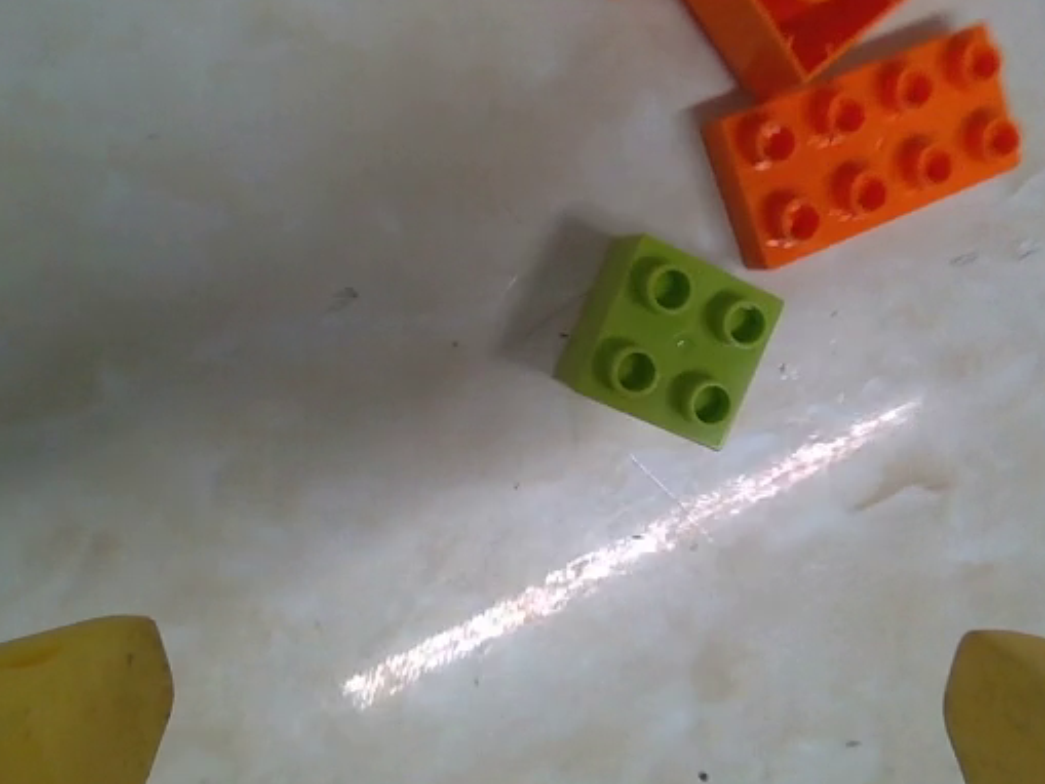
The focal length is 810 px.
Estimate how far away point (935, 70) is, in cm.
16.4
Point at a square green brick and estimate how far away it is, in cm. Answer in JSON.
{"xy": [670, 337], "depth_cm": 14.8}
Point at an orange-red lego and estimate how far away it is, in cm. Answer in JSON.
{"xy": [834, 159], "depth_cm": 16.2}
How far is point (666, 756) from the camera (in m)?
0.18
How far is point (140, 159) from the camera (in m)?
0.14
